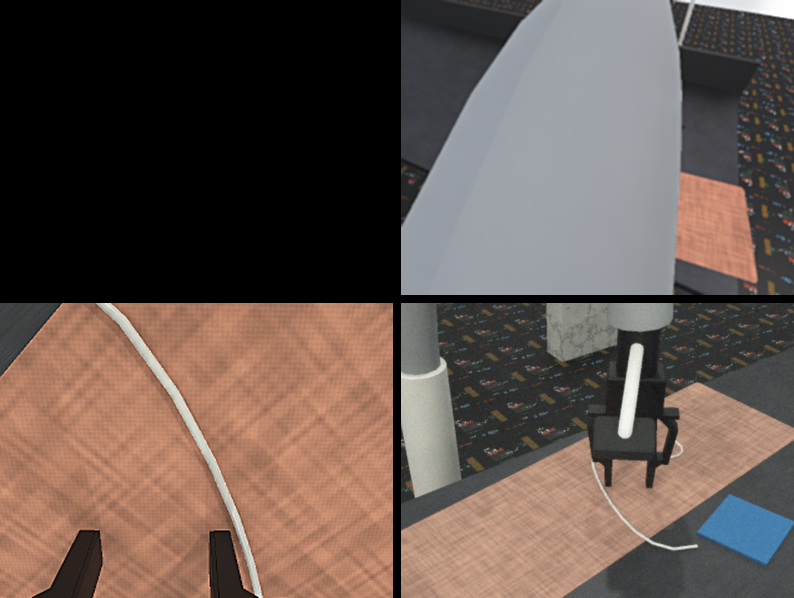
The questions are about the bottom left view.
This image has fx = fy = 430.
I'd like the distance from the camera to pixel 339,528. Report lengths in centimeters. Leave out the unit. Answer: 17.9
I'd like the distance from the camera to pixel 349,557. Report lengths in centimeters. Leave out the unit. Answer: 18.6
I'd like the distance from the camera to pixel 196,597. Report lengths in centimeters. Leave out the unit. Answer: 19.6
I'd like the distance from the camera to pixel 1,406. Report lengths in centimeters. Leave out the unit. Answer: 15.4
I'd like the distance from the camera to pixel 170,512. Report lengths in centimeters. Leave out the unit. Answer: 17.5
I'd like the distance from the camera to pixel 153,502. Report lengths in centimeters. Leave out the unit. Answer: 17.3
